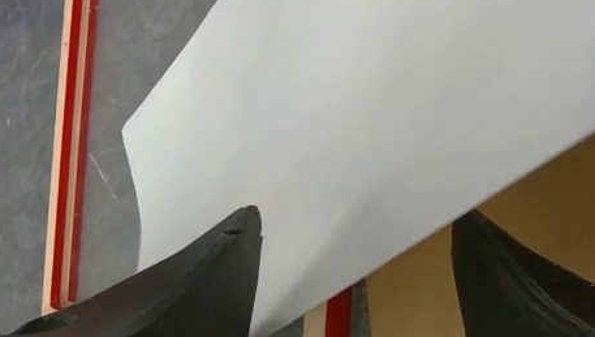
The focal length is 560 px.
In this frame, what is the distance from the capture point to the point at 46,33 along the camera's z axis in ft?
1.989

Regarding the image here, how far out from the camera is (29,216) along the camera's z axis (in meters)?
0.608

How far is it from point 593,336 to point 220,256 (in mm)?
68

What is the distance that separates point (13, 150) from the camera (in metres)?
0.648

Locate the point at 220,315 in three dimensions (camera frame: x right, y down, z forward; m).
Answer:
(-0.014, 0.028, 0.110)

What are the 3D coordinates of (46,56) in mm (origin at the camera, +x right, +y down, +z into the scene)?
(-254, -115, 600)

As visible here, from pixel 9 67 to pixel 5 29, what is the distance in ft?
0.167

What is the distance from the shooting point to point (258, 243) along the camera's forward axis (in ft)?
0.487

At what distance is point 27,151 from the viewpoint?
0.621 m

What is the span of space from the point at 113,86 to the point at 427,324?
13.98 inches

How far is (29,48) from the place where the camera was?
0.633 metres

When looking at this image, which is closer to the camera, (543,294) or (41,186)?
(543,294)

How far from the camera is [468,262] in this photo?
0.124m

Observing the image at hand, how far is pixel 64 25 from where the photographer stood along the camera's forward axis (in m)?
0.526

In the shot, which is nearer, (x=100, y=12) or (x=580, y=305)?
(x=580, y=305)

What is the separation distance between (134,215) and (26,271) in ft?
0.710

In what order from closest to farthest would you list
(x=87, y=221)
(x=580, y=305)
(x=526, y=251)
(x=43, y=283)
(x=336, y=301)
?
(x=580, y=305) → (x=526, y=251) → (x=336, y=301) → (x=87, y=221) → (x=43, y=283)

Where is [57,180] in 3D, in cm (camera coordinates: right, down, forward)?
(-21.0, 1.0, 52.2)

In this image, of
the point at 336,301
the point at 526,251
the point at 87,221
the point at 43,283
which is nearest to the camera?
the point at 526,251

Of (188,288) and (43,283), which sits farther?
(43,283)

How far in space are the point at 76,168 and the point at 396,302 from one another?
0.360 meters

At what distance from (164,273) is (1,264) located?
2.079 feet

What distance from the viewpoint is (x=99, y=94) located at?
20.23 inches
